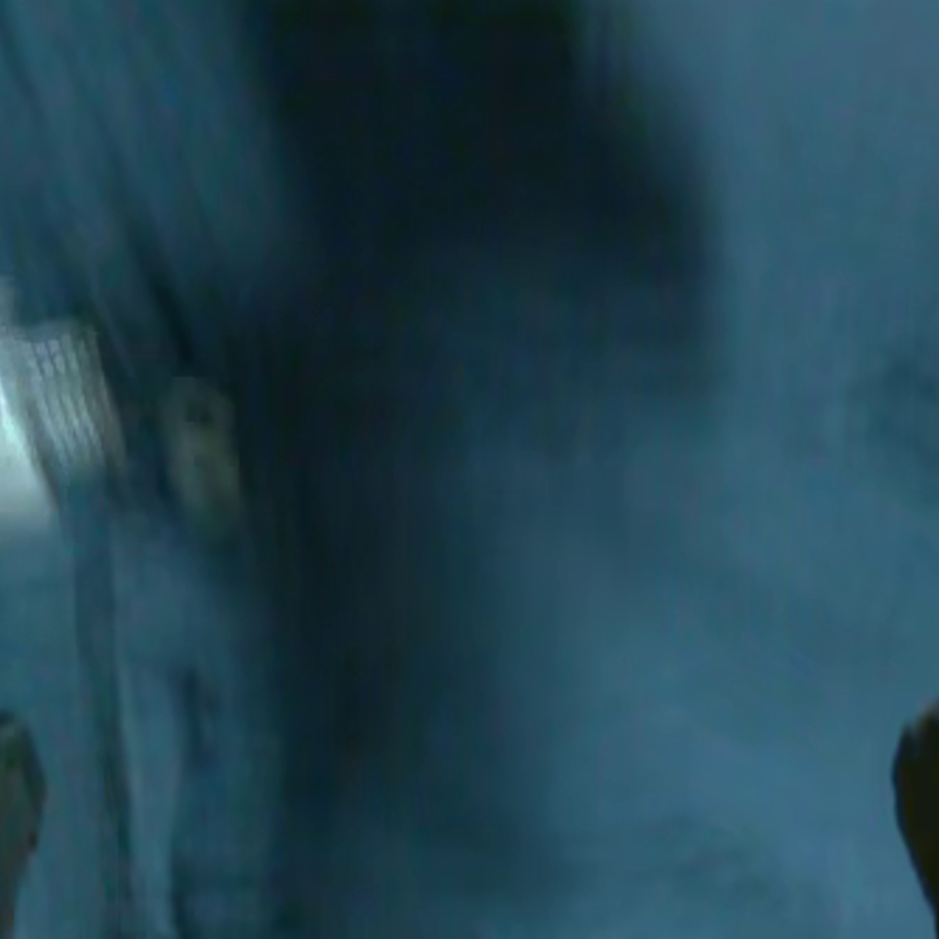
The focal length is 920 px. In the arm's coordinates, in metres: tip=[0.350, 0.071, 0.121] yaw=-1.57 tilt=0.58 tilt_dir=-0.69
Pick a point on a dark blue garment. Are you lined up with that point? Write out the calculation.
Dark blue garment: pixel (586, 659)
Where the gripper would land: (252, 567)
Gap right in the image ≈ 0.088 m
Gap up in the image ≈ -0.029 m
Image right, in the arm's axes = (cos(yaw), sin(yaw)) = (cos(-1.57), sin(-1.57)) = (0.001, -1.000)
Image up, in the arm's axes = (-sin(yaw), cos(yaw)) = (1.000, 0.001)
Move = gap right · image right + gap up · image up = 0.088 · (0.001, -1.000) + (-0.029) · (1.000, 0.001) = (-0.029, -0.088) m
Goal = tip + move = (0.350, 0.071) + (-0.029, -0.088) = (0.321, -0.017) m
Distance to move = √((-0.029)² + (-0.088)²) = 0.093 m
Lined up (within 0.02 m)? 0.093 ≥ 0.02, so no
